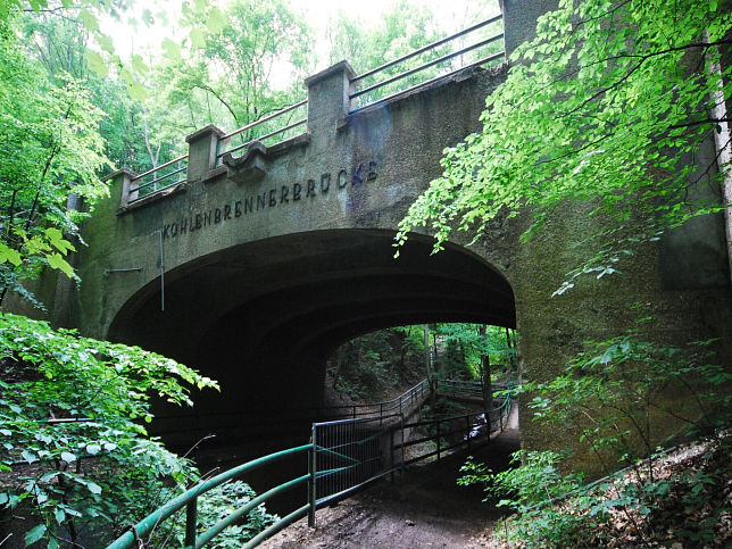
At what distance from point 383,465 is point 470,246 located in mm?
4800

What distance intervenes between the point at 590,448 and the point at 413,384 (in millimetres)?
20438

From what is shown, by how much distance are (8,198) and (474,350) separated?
1876cm

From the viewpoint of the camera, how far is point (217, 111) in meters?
19.6

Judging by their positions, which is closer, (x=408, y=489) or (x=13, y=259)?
(x=13, y=259)

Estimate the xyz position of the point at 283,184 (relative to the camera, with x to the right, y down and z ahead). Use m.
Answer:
(-1.40, -1.52, 6.84)

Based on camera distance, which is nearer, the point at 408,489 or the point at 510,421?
the point at 408,489

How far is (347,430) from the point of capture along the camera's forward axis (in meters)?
6.34

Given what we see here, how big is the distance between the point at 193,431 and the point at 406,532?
7.40m

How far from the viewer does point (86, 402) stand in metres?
3.31

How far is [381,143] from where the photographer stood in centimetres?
588

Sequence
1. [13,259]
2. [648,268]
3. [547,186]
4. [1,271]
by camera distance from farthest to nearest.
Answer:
1. [1,271]
2. [648,268]
3. [547,186]
4. [13,259]

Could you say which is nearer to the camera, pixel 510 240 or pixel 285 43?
pixel 510 240

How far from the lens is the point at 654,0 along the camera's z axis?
242 centimetres

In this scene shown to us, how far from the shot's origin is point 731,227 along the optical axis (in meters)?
3.51

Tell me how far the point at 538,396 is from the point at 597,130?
2635mm

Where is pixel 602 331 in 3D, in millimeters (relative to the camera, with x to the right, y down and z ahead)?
(2351, 564, 3994)

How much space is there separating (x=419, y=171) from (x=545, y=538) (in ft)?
13.8

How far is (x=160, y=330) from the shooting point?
9.95 metres

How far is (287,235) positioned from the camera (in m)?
6.70

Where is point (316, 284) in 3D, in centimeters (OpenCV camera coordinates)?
(-139, 29, 1129)

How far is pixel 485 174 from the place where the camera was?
3.24 m

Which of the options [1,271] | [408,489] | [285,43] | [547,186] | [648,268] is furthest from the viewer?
[285,43]
